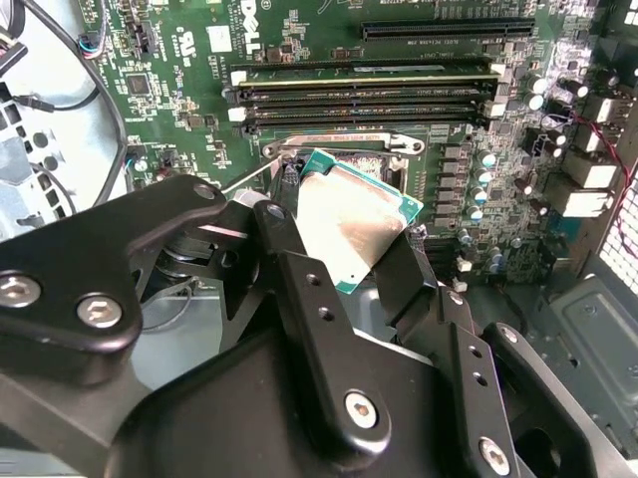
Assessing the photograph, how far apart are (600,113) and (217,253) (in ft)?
0.764

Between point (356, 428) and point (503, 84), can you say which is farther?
point (503, 84)

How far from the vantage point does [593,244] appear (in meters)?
0.255

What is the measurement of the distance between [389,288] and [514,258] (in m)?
0.204

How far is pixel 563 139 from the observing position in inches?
9.29

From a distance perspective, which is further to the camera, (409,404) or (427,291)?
(427,291)

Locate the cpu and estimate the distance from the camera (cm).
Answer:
(354,220), 14.4 cm

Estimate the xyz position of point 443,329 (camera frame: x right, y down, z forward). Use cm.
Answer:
(3.3, 2.5, 10.5)

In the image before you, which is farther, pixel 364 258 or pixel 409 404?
pixel 364 258

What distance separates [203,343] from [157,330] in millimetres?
40

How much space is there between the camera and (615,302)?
23.2 cm

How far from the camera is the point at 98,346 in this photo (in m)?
0.060

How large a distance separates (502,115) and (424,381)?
0.680ft

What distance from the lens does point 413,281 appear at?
0.130 m

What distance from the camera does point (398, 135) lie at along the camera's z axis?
0.246m

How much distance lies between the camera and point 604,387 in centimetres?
21.1

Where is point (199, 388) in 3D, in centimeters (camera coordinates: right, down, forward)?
(-1.9, 2.4, 6.3)

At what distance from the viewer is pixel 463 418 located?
7.3cm
